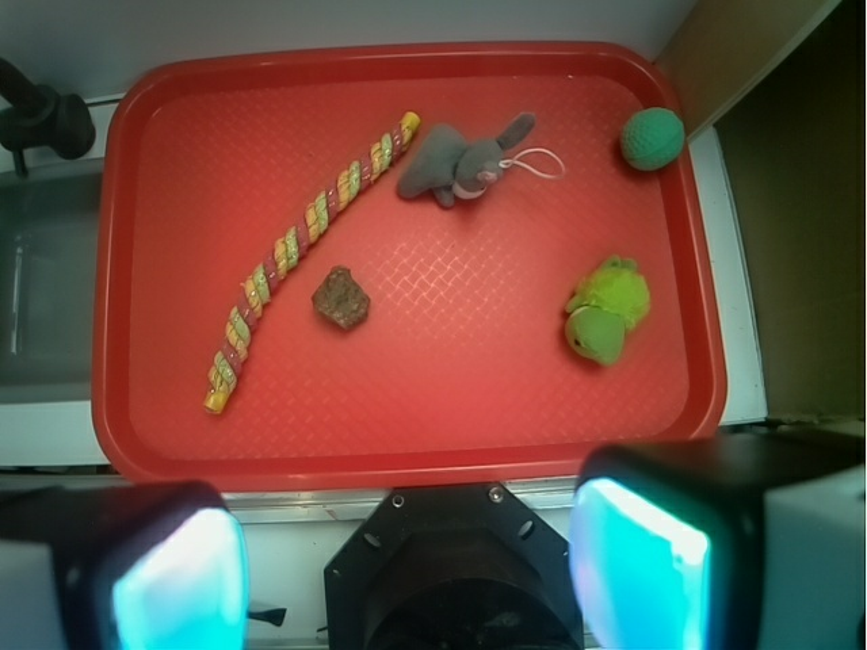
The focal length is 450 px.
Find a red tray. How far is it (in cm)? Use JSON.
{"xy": [447, 392], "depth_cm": 29.0}
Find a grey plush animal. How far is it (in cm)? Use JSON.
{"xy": [458, 165], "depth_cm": 27.9}
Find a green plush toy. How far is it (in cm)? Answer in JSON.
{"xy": [606, 313], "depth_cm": 27.3}
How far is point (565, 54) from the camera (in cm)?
31.0
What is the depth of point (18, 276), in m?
0.299
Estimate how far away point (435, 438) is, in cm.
28.6
